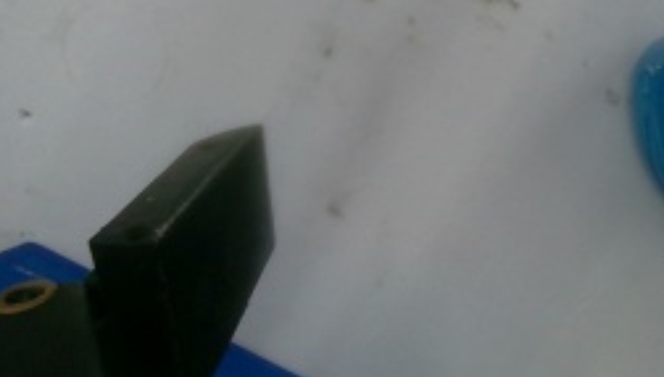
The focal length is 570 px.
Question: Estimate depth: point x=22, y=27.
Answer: 28.8 centimeters.

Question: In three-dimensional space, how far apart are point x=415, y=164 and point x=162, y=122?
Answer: 12.3 centimeters.

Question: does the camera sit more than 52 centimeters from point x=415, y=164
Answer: No.

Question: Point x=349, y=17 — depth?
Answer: 26.4 centimeters.

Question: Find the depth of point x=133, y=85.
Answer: 28.6 centimeters.

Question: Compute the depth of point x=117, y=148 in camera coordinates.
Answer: 29.3 centimeters.

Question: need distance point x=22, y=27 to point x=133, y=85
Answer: 5.8 centimeters.

